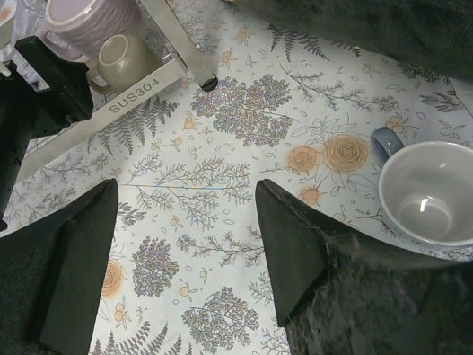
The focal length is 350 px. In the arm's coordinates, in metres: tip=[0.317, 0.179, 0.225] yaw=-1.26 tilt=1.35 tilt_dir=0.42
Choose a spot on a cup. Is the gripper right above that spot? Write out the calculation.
Cup: at (425, 177)
Going straight down, the gripper lands at: (289, 255)
Offset right in the picture ≈ 0.119 m
Offset up in the picture ≈ 0.050 m
Picture right, in the arm's axes = (cos(yaw), sin(yaw)) = (cos(-1.26), sin(-1.26)) = (0.306, -0.952)
Picture up, in the arm's axes = (-sin(yaw), cos(yaw)) = (0.952, 0.306)
Move = offset right × picture right + offset up × picture up = 0.119 × (0.306, -0.952) + 0.050 × (0.952, 0.306) = (0.084, -0.098) m
Goal = tip + move = (0.317, 0.179) + (0.084, -0.098) = (0.401, 0.081) m
Length of the move = √(0.084² + (-0.098)²) = 0.129 m
Lined up (within 0.02 m)? 0.129 ≥ 0.02, so no
